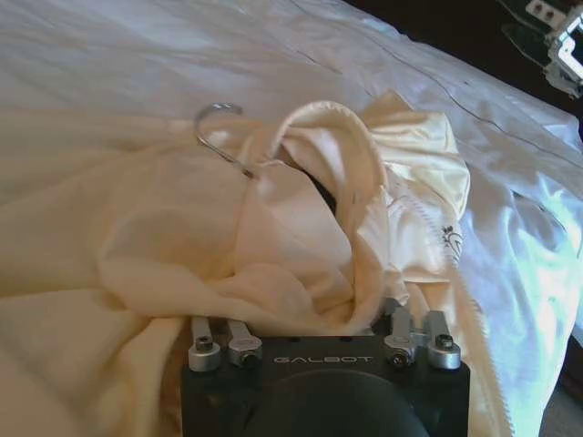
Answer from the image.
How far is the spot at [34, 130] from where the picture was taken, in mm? About 243 millimetres from the camera.
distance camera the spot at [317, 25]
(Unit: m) That's 0.854 metres.
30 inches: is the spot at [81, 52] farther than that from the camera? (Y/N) N
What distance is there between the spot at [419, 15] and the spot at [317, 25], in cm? Around 102.8 centimetres.
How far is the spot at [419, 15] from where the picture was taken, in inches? About 63.5 inches from the camera.
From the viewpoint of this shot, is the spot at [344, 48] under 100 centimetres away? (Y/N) Y
